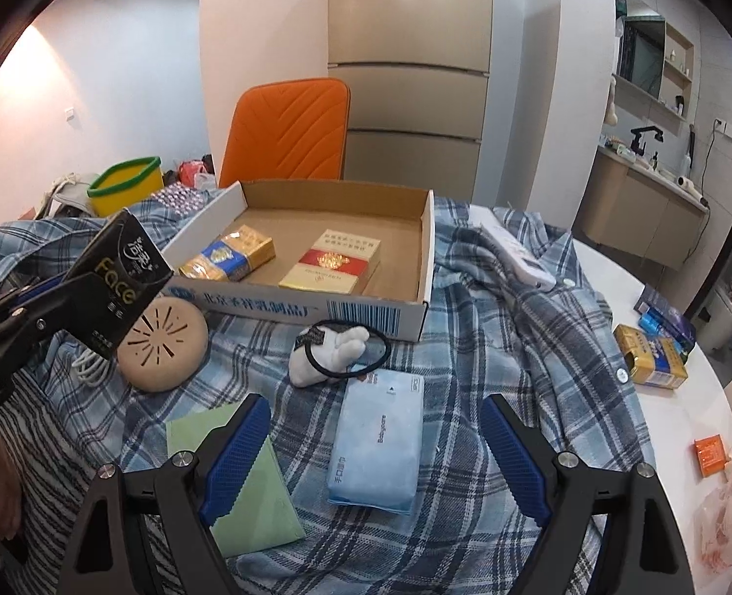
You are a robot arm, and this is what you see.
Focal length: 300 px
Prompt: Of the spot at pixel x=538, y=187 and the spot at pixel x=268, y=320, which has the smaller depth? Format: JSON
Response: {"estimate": "spot at pixel x=268, y=320"}

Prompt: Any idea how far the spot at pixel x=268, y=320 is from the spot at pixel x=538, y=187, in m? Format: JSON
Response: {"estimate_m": 1.133}

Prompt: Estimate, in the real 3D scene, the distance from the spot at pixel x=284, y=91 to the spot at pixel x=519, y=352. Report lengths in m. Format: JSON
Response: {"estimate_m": 0.662}

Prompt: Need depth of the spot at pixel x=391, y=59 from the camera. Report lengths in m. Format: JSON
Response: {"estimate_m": 0.723}

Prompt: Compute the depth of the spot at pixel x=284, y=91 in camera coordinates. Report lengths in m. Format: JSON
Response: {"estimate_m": 0.530}

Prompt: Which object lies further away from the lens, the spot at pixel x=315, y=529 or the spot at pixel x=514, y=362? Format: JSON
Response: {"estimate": "spot at pixel x=514, y=362"}

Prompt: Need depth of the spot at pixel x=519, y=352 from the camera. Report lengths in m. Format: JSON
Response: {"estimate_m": 0.197}

